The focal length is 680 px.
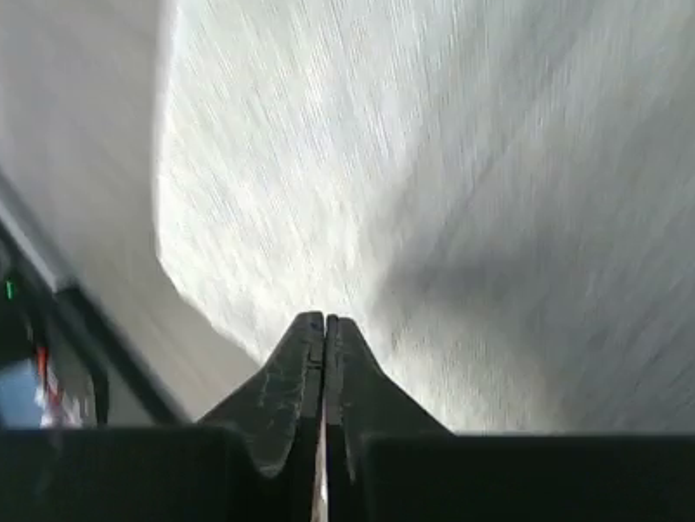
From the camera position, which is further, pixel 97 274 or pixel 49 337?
pixel 49 337

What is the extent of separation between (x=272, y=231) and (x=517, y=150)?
0.092 m

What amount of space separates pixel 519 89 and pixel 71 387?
369 mm

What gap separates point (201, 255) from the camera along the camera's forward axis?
240 mm

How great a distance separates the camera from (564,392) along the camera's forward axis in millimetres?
139

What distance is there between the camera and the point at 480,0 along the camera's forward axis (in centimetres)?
12.3

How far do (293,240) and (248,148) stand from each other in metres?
0.030

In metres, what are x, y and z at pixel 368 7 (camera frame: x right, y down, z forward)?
(0.004, -0.054, 0.143)

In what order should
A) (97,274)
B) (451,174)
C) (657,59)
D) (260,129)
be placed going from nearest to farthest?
(657,59) → (451,174) → (260,129) → (97,274)

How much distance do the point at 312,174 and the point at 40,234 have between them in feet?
0.956

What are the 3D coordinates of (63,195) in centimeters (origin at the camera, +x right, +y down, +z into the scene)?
(-14.8, -3.4, 34.9)

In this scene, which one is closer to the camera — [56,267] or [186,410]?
[186,410]

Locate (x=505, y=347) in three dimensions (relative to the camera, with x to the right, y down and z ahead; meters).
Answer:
(0.034, 0.019, 0.147)

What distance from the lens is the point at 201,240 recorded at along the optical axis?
0.236m

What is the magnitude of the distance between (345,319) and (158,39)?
0.132 m

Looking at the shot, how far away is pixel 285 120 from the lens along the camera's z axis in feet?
0.585

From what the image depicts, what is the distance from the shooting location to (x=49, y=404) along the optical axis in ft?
1.549

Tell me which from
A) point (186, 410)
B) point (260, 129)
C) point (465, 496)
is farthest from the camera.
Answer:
point (186, 410)

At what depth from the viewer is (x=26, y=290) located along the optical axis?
0.427m

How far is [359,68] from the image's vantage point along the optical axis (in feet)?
0.496

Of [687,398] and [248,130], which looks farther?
[248,130]

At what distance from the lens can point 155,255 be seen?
28.0 cm
